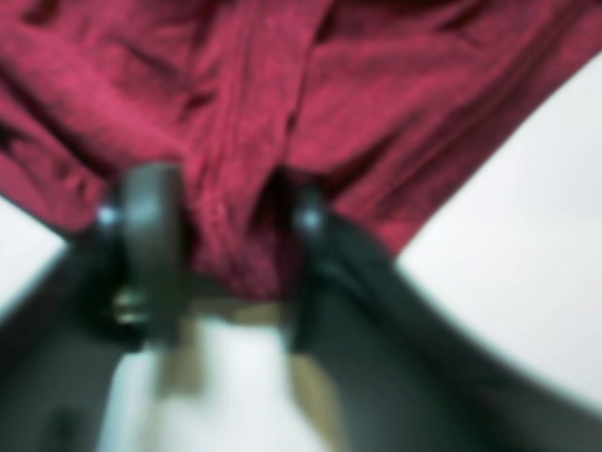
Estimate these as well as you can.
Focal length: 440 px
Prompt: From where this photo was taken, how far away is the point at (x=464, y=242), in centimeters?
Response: 13.8

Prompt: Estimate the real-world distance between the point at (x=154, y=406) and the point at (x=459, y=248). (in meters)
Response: 0.097

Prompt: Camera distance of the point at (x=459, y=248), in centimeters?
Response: 13.7

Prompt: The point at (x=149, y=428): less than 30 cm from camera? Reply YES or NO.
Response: YES

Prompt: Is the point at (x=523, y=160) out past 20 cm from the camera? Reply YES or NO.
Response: NO

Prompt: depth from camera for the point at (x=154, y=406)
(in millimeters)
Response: 113

